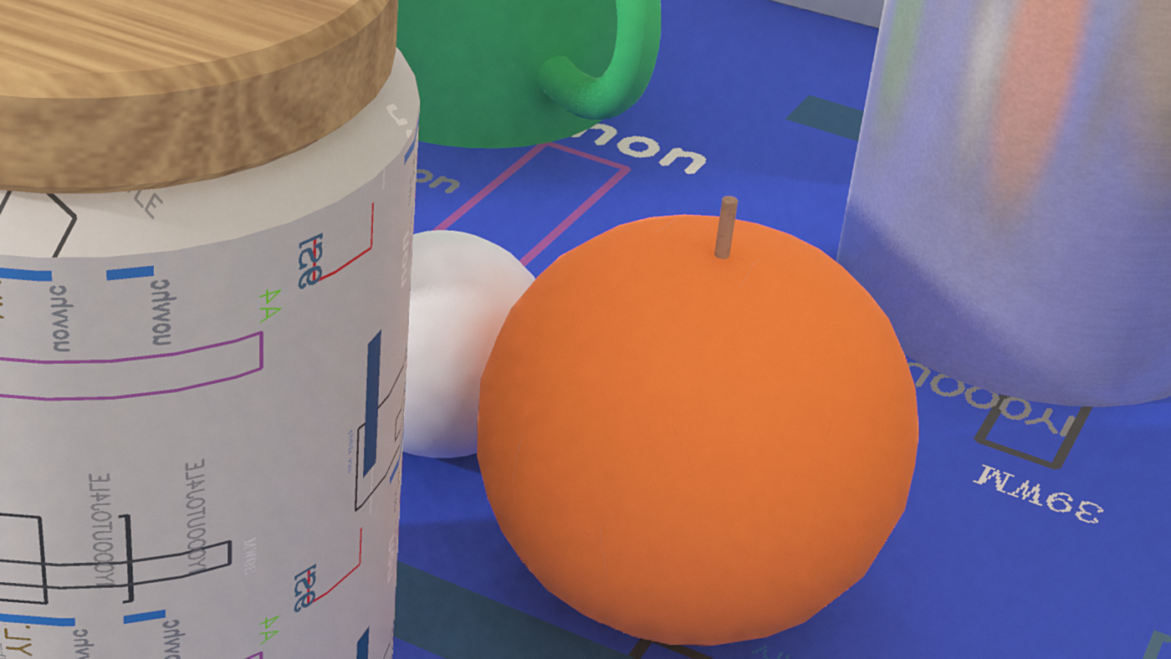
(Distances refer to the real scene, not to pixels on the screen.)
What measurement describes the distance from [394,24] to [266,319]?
0.137 ft

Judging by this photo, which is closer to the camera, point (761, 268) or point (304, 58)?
point (304, 58)

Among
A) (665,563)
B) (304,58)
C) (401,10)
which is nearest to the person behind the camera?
(304,58)

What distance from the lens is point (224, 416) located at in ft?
0.78

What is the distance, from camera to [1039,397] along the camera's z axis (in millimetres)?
413

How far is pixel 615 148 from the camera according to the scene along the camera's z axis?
0.49 m

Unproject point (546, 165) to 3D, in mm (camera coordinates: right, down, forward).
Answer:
(-9, -40, 481)

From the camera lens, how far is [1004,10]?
376mm

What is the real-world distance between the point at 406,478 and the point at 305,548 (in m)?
0.11

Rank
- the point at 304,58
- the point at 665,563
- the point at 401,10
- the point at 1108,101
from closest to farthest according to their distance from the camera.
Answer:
the point at 304,58, the point at 665,563, the point at 1108,101, the point at 401,10

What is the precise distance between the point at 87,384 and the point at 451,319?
5.02 inches

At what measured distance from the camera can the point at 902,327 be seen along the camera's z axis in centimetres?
42.2

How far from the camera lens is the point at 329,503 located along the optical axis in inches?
10.26

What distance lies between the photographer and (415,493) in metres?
0.37

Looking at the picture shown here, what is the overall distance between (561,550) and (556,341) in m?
0.03

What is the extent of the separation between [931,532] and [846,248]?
0.289 feet

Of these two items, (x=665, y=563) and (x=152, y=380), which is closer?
(x=152, y=380)

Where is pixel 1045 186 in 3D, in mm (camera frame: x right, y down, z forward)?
(90, -28, 388)

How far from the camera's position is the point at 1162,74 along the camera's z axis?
37.1 cm

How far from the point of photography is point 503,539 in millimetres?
360

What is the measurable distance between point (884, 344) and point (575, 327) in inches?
2.00

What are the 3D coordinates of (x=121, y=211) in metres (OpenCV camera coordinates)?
(-0.052, -0.013, 0.222)
